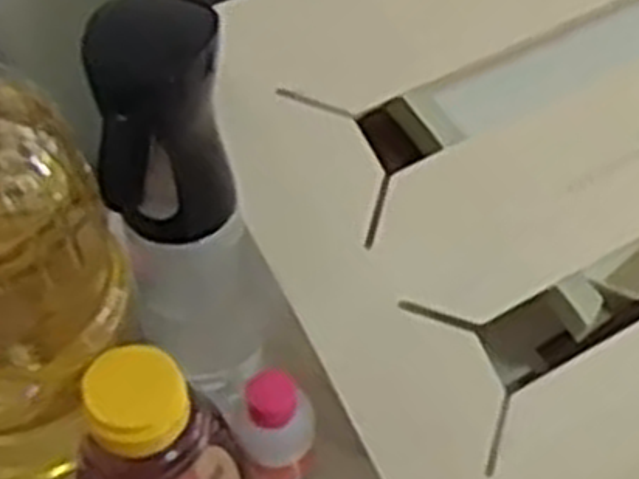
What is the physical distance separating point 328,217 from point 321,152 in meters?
0.033

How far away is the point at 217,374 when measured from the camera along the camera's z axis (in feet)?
2.094

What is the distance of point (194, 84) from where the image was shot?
48.6 centimetres

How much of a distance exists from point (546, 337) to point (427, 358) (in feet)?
0.335

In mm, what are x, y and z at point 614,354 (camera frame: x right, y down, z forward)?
(142, 55, 590)

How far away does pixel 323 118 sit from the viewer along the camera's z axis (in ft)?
1.951

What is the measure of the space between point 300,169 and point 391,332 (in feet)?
0.290

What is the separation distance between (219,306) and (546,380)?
0.165 metres

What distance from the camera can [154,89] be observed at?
484 millimetres

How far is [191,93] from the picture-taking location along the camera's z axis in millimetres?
488

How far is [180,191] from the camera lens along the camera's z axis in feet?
1.695

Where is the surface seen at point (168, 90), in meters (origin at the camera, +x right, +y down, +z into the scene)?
(-0.060, -0.059, 0.486)

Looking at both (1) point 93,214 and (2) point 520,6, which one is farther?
(2) point 520,6

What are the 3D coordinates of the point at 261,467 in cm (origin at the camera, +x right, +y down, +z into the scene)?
(-2.7, 10.6, 57.6)

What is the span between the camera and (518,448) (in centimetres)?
57.1

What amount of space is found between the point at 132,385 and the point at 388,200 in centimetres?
16.3

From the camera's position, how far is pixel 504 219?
58.8cm

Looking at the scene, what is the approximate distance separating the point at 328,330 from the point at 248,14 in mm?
163

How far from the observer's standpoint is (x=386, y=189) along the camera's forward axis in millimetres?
592
